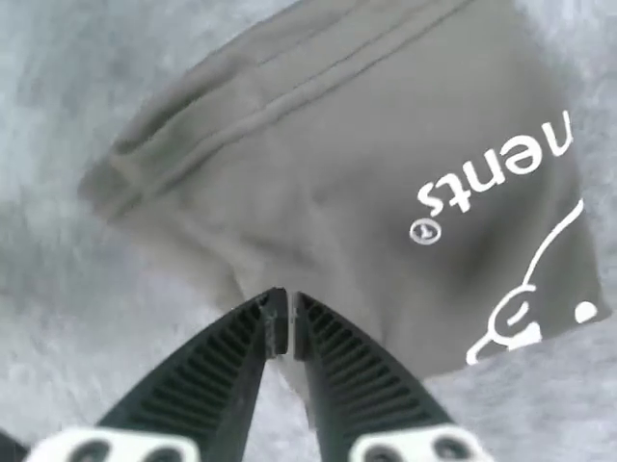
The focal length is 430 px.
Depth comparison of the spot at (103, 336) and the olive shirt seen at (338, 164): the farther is the spot at (103, 336).
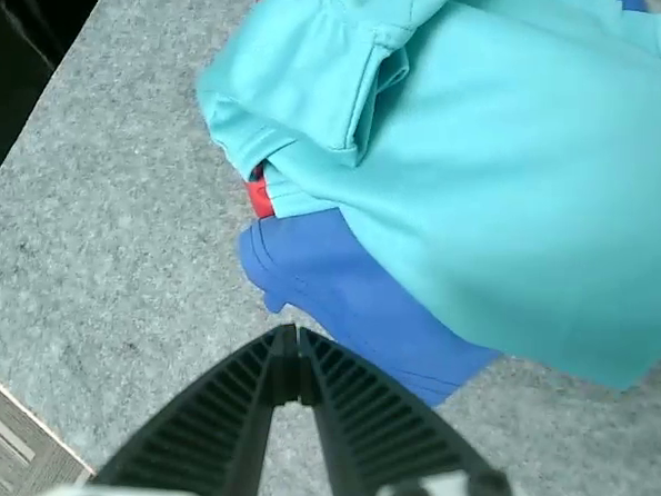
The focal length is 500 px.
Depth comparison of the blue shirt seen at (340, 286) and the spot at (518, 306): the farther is the blue shirt seen at (340, 286).
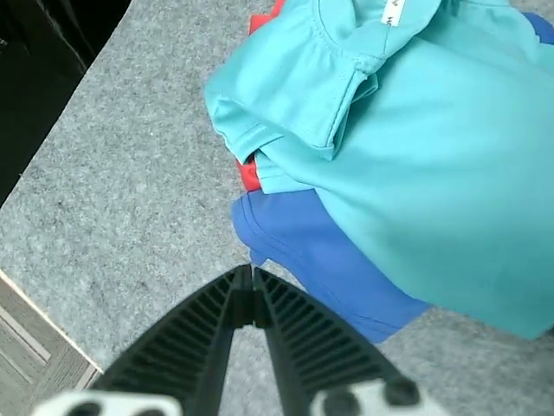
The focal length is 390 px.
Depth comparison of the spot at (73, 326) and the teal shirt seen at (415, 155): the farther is the spot at (73, 326).
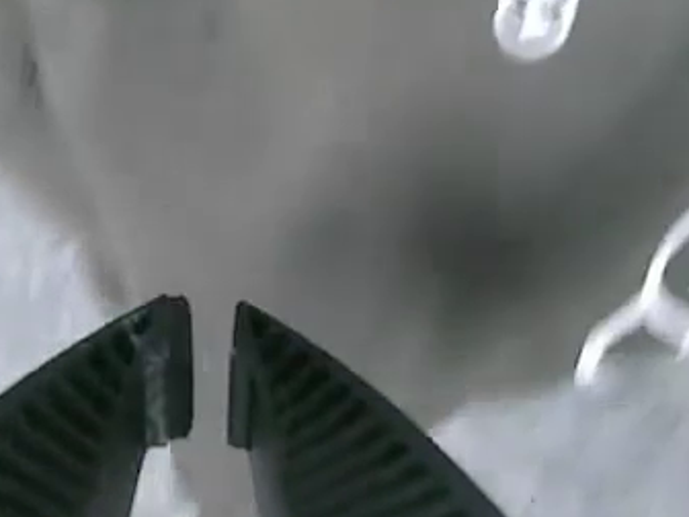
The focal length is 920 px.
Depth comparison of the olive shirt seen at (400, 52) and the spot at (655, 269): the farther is the spot at (655, 269).
